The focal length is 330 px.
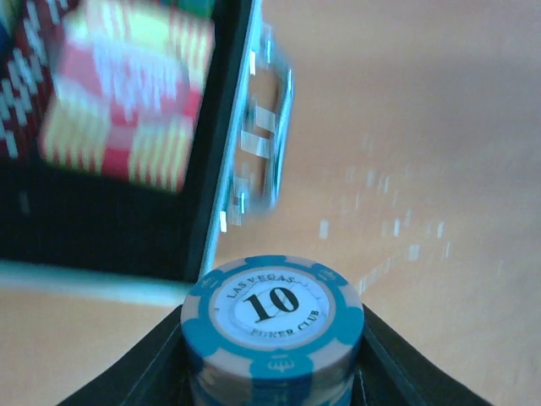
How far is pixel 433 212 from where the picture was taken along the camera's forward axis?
26.4cm

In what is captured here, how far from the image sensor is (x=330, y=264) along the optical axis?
0.738 feet

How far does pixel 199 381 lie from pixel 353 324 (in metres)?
0.04

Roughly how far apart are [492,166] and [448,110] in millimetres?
67

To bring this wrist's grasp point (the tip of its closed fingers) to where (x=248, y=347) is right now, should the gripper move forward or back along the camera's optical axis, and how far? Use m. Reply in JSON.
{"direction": "back", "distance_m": 0.028}

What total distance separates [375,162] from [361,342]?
0.20m

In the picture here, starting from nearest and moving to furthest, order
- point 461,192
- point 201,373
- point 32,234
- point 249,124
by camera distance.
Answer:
point 201,373, point 32,234, point 249,124, point 461,192

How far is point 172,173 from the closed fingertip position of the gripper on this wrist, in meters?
0.10

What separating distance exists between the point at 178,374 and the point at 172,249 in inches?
3.71

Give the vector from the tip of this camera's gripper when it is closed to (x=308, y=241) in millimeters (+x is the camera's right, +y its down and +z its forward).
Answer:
(26, -10, 126)

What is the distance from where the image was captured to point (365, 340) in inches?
2.84

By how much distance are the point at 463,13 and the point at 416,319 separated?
0.28 m

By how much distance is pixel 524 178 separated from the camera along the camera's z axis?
31.1cm

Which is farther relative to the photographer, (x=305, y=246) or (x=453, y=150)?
(x=453, y=150)

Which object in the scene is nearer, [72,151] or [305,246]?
[72,151]

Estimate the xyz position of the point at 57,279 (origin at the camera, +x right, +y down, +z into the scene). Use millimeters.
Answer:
(-89, 32, 139)

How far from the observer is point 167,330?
7.3 centimetres

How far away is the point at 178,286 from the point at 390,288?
6.21 inches

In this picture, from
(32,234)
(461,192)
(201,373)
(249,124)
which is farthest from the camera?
(461,192)

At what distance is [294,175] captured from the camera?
223 mm

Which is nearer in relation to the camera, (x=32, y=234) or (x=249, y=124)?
(x=32, y=234)

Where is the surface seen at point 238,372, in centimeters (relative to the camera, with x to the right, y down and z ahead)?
(-0.5, 3.2, 6.2)

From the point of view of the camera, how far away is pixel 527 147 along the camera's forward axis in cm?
31.8

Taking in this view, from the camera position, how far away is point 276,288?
0.08 m

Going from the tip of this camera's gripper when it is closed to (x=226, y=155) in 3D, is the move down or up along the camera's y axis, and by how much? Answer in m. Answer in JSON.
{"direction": "up", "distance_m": 0.060}

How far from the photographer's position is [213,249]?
166mm

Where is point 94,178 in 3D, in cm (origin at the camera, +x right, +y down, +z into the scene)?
(-8.3, -1.2, 15.7)
